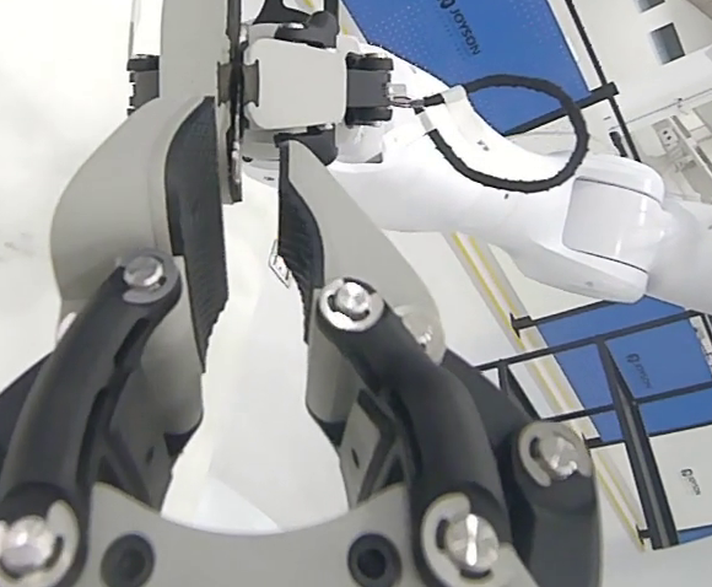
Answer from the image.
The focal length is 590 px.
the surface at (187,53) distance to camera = 5 in
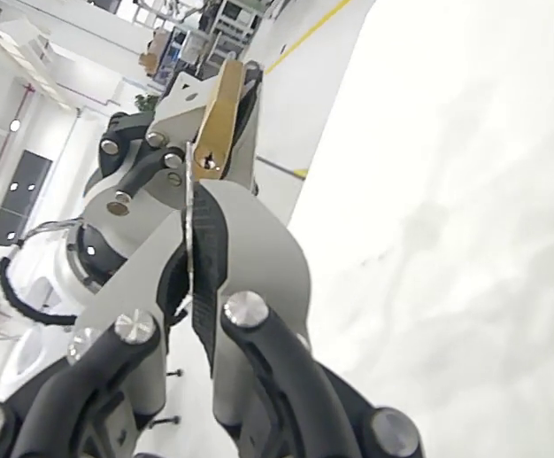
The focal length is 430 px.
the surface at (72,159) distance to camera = 232 in
